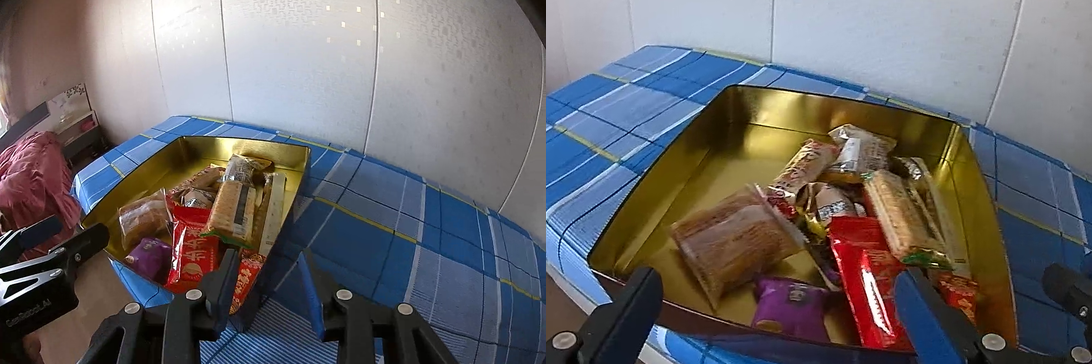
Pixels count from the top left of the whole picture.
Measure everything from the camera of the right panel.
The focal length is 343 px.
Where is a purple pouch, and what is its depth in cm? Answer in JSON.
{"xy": [789, 307], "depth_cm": 19.4}
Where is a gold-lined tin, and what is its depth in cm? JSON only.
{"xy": [680, 170], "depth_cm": 30.9}
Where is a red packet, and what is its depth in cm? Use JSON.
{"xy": [865, 277], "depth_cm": 20.5}
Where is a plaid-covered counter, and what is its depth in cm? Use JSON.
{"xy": [602, 132], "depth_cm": 39.6}
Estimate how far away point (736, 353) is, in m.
0.20
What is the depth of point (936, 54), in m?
0.45
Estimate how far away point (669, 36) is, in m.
0.68
